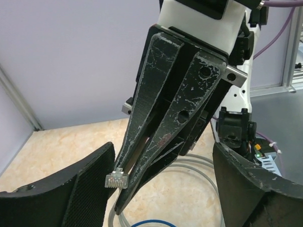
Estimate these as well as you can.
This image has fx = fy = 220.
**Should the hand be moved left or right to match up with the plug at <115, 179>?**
It's left for the plug at <115, 179>.

